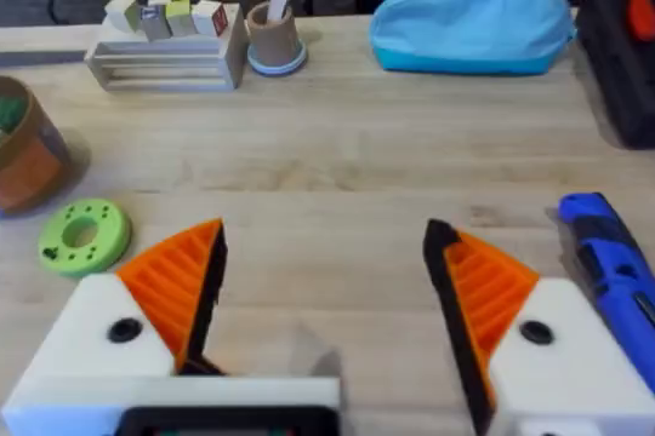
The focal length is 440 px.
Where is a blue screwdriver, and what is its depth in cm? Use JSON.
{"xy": [632, 297], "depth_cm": 36.4}
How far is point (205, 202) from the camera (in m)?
0.490
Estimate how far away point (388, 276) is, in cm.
43.1
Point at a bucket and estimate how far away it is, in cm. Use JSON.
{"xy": [6, 182], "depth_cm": 44.9}
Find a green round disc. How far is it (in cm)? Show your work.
Location: (85, 235)
Edges: (39, 248), (129, 226)
Span in the image = √((129 − 39)² + (248 − 226)²) = 93 px
Real span ≈ 9.1 cm
Depth = focal length × real span / span in the image = 440 × 9.1 / 93 = 43.1 cm
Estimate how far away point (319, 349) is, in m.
0.400
